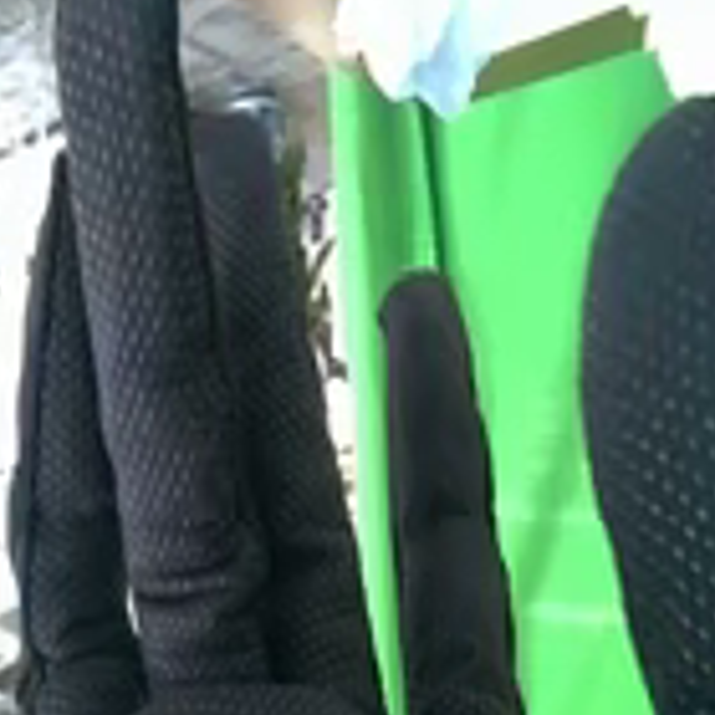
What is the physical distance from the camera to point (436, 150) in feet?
4.882

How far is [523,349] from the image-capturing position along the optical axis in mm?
1383

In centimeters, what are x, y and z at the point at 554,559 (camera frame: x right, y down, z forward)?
(43.9, 26.0, 135.7)

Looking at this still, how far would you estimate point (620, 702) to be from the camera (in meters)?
1.290

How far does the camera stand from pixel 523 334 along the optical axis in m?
1.383

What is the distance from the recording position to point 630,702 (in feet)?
4.202

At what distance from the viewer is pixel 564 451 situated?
134.4cm

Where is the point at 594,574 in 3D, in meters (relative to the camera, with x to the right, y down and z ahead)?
(0.513, 0.270, 1.318)

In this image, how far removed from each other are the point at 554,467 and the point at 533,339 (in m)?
0.168

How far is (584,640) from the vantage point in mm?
1327

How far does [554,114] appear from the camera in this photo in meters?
1.359

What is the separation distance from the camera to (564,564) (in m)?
1.347

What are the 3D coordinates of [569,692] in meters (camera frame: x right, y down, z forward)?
(0.473, 0.427, 1.341)
